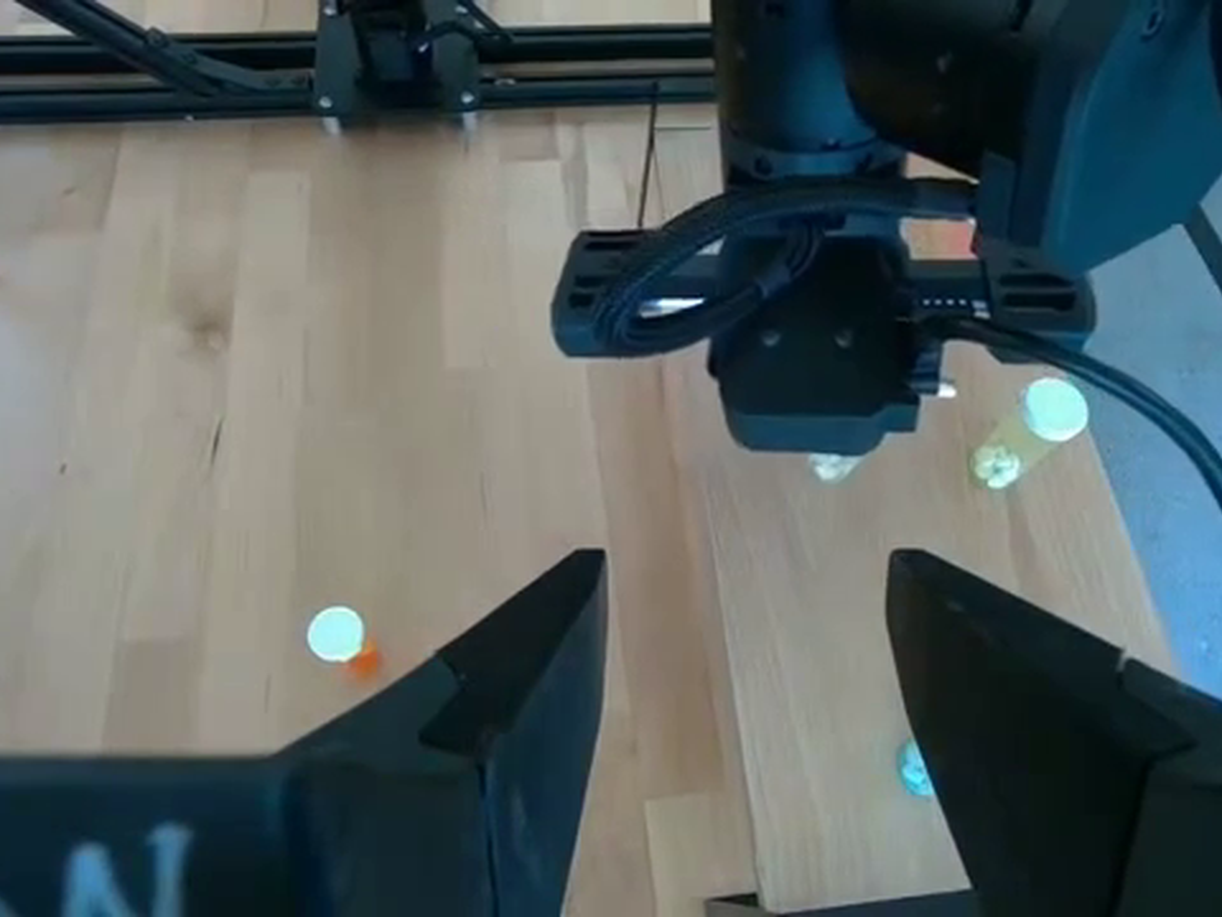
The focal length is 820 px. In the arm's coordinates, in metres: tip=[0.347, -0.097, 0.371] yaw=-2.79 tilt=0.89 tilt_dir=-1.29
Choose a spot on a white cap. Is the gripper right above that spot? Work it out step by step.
White cap: at (1055, 403)
Spot straight below the gripper: (612, 837)
Offset right in the image ≈ 0.168 m
Offset up in the image ≈ 0.147 m
Image right, in the arm's axes = (cos(yaw), sin(yaw)) = (cos(-2.79), sin(-2.79)) = (-0.939, -0.344)
Image up, in the arm's axes = (-sin(yaw), cos(yaw)) = (0.344, -0.939)
Move = offset right × image right + offset up × image up = 0.168 × (-0.939, -0.344) + 0.147 × (0.344, -0.939) = (-0.107, -0.196) m
New position = tip + move = (0.347, -0.097) + (-0.107, -0.196) = (0.240, -0.293) m
Length of the move = √((-0.107)² + (-0.196)²) = 0.223 m
Lined up (within 0.02 m)? 0.223 ≥ 0.02, so no
